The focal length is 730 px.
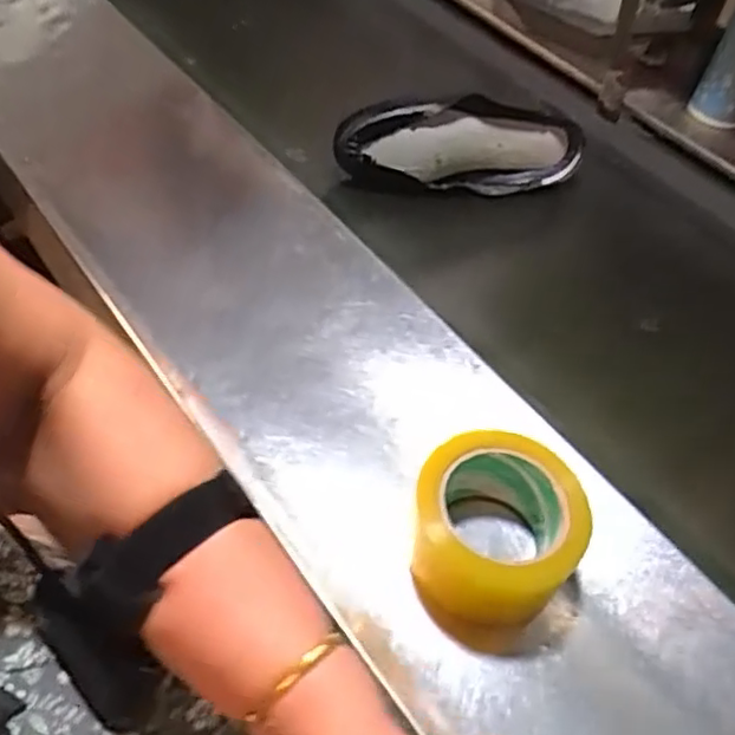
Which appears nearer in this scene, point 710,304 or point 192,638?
point 192,638

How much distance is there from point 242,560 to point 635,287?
2.196 feet

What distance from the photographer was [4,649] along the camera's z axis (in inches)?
13.16

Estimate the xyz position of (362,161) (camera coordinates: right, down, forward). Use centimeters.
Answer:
(-0.6, -22.0, 77.9)

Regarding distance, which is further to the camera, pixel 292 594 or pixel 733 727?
pixel 733 727

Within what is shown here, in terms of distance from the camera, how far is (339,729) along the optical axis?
279 millimetres

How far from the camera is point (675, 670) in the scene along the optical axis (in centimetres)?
46.6

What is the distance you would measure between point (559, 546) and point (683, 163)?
67.1 centimetres

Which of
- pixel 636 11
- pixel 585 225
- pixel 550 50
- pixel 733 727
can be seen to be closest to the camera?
pixel 733 727

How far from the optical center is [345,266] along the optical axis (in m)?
0.656

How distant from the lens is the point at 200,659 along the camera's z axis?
0.968ft

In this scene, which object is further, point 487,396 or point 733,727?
point 487,396

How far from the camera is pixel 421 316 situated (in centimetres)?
62.7

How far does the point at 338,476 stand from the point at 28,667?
0.799 feet

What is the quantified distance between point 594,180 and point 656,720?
0.592 m

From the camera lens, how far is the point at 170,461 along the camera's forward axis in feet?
1.031

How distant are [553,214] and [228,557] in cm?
62.2

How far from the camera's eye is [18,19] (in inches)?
34.48

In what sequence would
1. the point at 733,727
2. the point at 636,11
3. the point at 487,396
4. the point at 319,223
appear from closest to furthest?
the point at 733,727, the point at 487,396, the point at 319,223, the point at 636,11

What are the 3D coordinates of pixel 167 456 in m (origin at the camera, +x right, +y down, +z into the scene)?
(-0.086, 0.038, 0.315)

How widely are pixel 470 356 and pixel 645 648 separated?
0.249 metres

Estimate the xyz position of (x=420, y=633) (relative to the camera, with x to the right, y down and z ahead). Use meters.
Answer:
(0.033, 0.167, 0.459)

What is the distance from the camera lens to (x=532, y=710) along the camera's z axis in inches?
17.45
